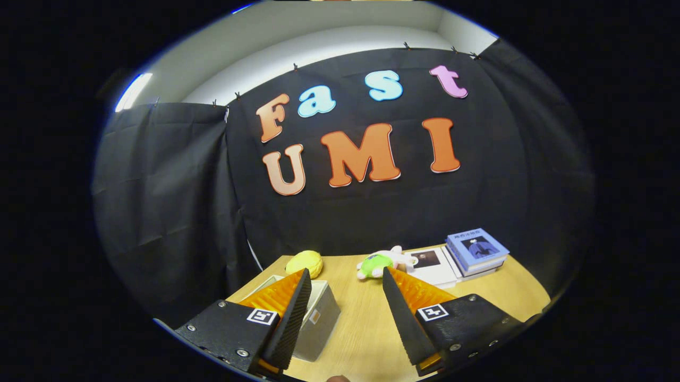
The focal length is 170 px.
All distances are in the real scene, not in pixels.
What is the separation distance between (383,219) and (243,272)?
0.92m

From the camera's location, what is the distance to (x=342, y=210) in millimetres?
904

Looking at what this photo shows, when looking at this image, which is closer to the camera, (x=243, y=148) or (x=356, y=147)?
(x=356, y=147)

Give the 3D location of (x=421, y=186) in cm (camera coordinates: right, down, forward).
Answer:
(36.9, -6.4, 78.9)

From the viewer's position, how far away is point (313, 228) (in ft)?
3.15

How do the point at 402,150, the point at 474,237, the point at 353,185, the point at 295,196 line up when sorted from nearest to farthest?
the point at 474,237 < the point at 402,150 < the point at 353,185 < the point at 295,196

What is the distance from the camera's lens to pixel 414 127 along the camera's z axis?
75.4 centimetres

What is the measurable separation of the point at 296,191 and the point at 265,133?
0.50m

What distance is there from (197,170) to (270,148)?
1.749ft

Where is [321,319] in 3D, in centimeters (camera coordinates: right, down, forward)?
(-5.3, 31.9, 30.4)

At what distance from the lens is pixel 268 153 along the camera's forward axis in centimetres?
99.0

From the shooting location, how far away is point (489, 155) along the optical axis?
2.160 ft

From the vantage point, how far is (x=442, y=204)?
2.523ft

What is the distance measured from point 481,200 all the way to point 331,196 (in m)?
0.80

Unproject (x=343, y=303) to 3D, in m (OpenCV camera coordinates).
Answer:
(-0.003, 0.394, 0.471)

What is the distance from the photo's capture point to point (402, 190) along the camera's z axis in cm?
81.5

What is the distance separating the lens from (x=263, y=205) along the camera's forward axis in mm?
1043

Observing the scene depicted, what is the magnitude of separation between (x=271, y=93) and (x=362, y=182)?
985 millimetres

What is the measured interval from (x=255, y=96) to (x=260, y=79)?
0.28 metres

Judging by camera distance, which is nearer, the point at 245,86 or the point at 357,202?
the point at 357,202

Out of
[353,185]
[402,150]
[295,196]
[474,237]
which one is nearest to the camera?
[474,237]

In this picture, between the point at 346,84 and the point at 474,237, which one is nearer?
the point at 474,237

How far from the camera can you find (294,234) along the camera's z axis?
1003 millimetres
